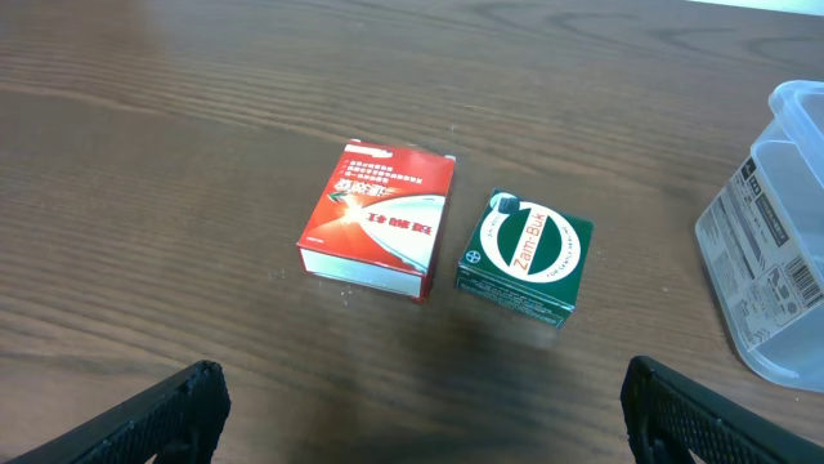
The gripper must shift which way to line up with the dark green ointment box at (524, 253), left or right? right
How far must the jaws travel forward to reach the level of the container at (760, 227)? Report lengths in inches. 4.6 inches
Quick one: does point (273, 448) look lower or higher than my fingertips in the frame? lower
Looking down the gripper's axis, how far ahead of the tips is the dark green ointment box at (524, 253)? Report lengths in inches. 5.0 inches
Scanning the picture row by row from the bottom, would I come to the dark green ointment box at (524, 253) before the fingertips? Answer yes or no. no
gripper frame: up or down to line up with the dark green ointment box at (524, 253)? down
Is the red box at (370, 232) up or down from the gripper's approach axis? down
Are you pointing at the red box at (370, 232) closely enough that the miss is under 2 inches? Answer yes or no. yes
